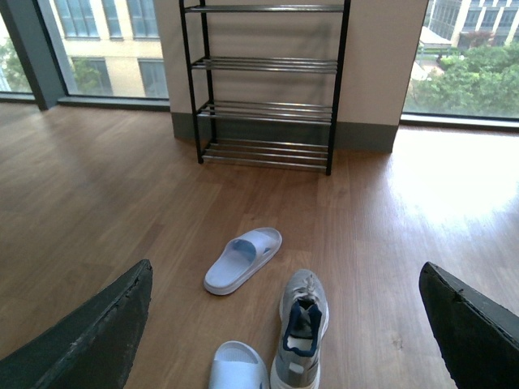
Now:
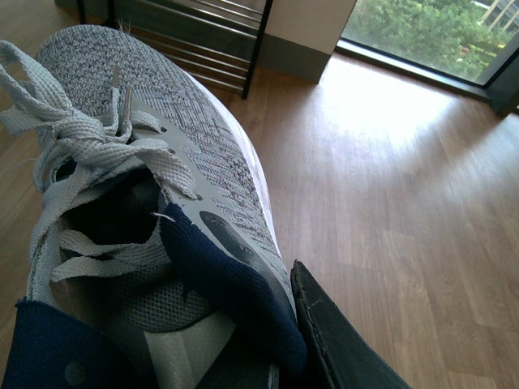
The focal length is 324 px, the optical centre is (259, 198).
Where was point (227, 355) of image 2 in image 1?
on the gripper
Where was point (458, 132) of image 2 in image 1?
out of view
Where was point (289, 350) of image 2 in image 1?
on the gripper
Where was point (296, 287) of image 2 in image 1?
on the gripper
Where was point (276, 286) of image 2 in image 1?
on the gripper
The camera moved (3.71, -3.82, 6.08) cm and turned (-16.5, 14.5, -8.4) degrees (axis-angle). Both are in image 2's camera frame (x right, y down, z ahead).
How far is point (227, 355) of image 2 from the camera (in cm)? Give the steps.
In image 1: it moves with the camera, so can't triangulate
Depth by eye ≈ 6.1 cm
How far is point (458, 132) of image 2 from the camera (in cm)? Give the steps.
In image 1: out of view, so can't triangulate
Depth by eye ≈ 132.8 cm
